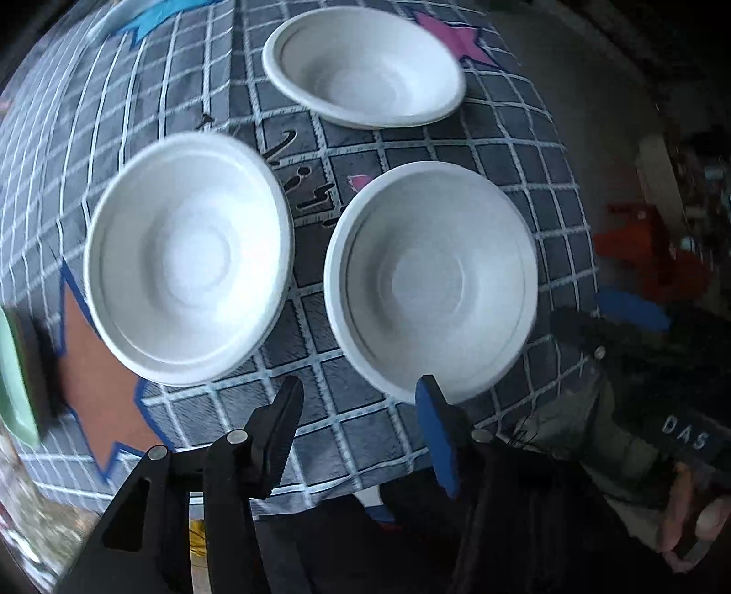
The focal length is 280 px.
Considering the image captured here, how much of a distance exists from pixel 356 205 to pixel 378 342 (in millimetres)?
69

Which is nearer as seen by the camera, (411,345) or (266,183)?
(266,183)

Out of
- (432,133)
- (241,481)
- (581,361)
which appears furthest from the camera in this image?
(581,361)

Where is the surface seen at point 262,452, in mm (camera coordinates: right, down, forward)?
(-27, 39, 69)

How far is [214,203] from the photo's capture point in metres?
0.126

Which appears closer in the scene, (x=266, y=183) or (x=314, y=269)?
(x=266, y=183)

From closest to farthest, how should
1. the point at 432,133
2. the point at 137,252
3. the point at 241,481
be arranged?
1. the point at 241,481
2. the point at 137,252
3. the point at 432,133

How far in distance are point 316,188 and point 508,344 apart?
139 millimetres

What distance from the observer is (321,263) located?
154 millimetres

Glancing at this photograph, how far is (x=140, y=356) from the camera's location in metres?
0.106

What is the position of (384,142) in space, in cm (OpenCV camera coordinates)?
(1.6, -10.6, 15.3)

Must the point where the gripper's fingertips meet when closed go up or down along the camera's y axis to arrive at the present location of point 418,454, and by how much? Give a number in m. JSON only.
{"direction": "down", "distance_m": 0.055}

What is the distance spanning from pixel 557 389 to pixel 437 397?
0.164 m

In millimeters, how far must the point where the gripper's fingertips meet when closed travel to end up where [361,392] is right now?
35

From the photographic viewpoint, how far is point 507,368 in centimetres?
13.5

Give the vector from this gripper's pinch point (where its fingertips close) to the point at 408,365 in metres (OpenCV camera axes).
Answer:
(0.026, -0.007, 0.014)

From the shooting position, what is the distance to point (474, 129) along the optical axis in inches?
6.37

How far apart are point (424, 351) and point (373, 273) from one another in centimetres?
5.2

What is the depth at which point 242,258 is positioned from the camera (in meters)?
0.134

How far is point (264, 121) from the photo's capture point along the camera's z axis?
138 millimetres

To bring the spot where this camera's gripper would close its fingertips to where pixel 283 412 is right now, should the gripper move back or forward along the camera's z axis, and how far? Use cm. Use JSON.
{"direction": "back", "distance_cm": 4.3}

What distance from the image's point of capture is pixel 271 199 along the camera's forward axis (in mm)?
100

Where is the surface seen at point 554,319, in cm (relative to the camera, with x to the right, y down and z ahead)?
(8.9, 0.4, 10.6)

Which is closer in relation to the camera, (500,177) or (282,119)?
(282,119)

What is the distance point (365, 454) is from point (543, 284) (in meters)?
0.173

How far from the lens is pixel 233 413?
150 millimetres

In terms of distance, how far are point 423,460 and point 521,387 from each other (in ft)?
0.293
